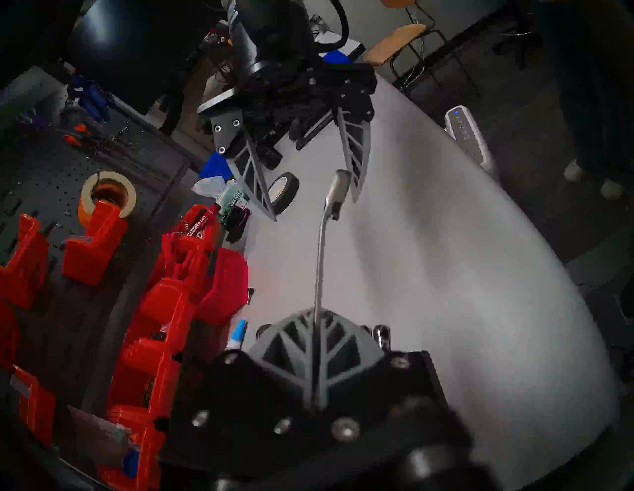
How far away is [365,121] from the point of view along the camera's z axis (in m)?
0.178

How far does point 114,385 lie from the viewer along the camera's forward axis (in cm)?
34.5

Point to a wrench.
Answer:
(321, 259)

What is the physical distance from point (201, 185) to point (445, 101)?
1.864 metres

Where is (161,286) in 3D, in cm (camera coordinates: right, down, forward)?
(-26.1, 6.8, 38.4)

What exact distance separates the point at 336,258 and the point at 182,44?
0.688 metres

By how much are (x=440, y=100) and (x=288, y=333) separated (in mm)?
2213

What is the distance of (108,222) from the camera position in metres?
0.371

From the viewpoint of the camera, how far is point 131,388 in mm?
362

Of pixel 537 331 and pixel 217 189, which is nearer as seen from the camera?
pixel 537 331

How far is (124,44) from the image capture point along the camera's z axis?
0.460 metres

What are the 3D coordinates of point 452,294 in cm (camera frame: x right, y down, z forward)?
(12.1, 4.3, 20.5)

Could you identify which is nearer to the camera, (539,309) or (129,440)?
(539,309)

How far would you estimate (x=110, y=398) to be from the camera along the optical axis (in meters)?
0.327

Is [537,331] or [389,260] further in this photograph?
[389,260]

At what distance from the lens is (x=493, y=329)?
168 millimetres

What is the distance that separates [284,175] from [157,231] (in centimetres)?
37.5

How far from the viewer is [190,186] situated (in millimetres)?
797
